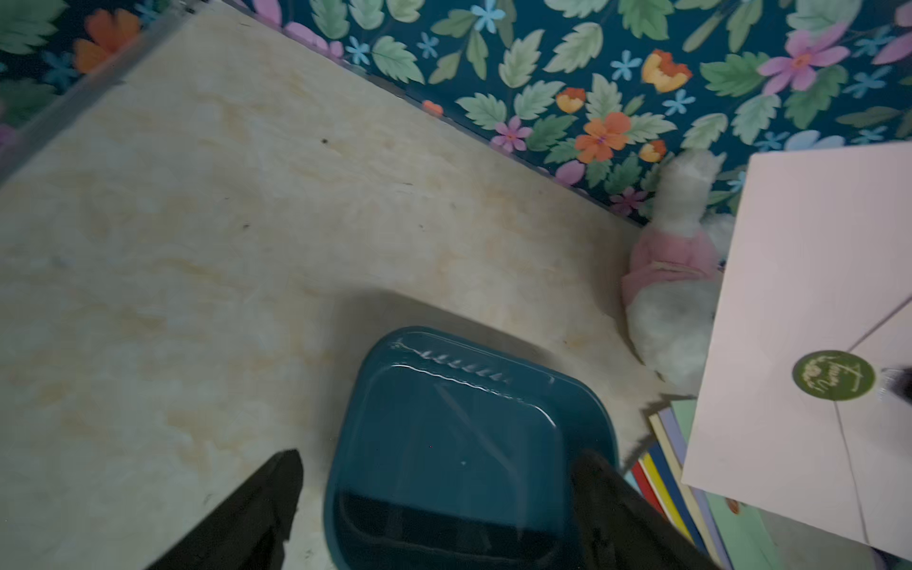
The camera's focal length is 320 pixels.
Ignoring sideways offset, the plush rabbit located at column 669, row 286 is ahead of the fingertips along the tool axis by 10.7 in.
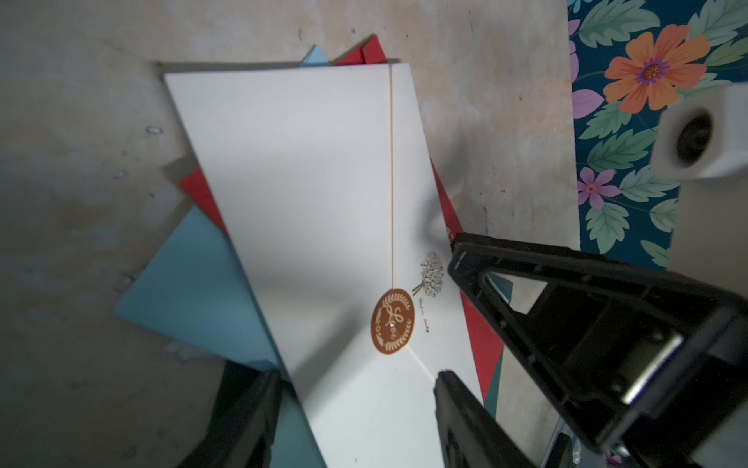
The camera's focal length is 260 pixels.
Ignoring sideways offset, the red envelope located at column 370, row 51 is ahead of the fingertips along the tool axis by 3.3 in.
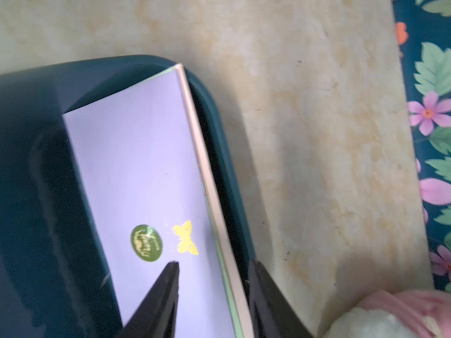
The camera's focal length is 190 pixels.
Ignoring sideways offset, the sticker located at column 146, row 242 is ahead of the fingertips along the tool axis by 1.6 in.
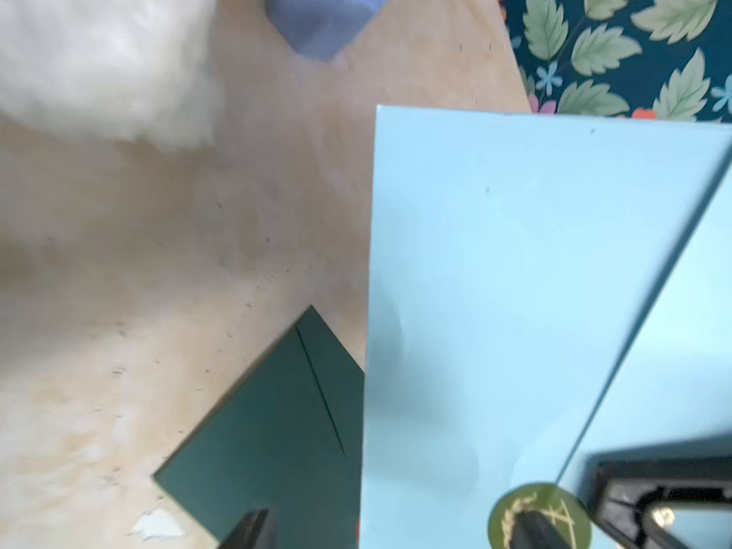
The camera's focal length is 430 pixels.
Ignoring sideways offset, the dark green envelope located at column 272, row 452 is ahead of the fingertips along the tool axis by 3.7 in.
